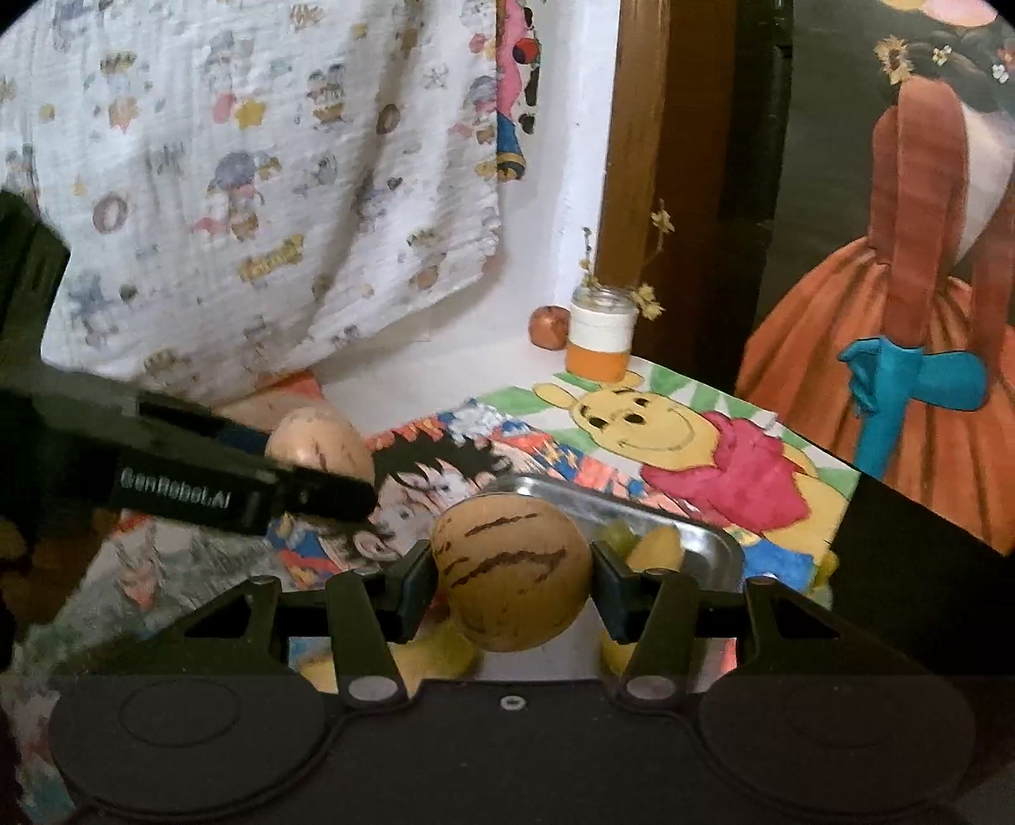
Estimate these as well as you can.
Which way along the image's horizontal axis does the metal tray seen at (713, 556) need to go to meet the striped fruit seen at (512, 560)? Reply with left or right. Left
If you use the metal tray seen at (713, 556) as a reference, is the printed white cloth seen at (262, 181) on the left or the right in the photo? Left
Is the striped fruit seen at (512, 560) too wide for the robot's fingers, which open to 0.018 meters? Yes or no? Yes
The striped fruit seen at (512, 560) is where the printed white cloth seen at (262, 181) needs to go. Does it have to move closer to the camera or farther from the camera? Closer
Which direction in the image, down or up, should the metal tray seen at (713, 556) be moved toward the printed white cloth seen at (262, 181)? Up
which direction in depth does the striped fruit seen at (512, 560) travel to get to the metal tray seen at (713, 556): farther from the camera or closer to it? Farther
